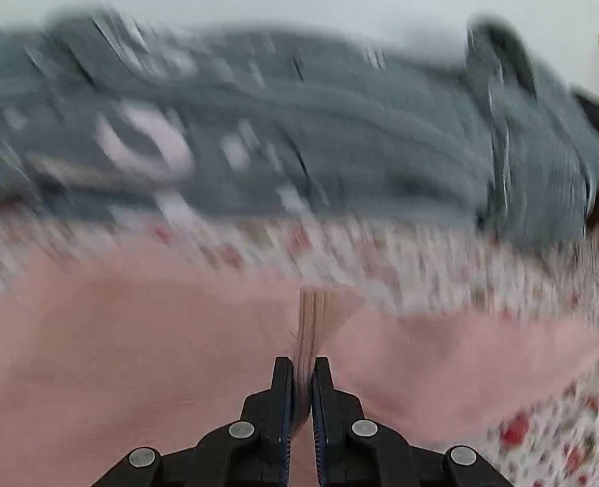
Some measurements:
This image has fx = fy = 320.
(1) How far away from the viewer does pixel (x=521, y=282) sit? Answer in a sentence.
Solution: Pixel (x=521, y=282) sits about 14.4 inches away.
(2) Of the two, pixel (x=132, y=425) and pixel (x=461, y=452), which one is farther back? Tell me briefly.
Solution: Pixel (x=132, y=425), I'd say.
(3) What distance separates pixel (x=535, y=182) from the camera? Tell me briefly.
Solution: Estimated at 14.6 inches.
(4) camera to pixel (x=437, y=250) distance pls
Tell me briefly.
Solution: About 14.5 inches.
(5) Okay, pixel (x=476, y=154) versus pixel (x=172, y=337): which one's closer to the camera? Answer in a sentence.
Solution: Pixel (x=172, y=337) sits closer.
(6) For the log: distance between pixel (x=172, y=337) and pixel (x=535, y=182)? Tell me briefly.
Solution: About 19.3 inches.
